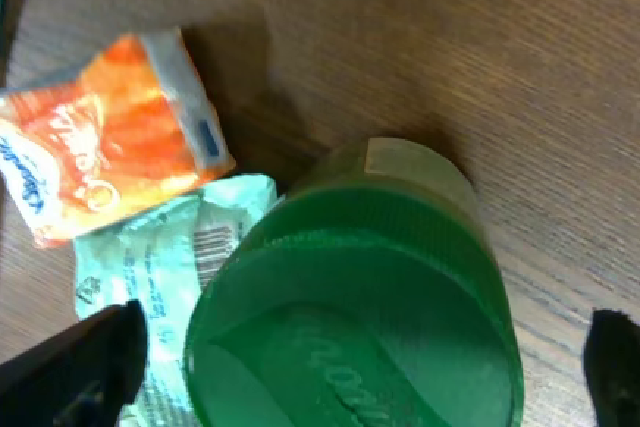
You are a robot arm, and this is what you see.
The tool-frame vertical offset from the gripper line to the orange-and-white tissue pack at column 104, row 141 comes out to 0.017 meters up.
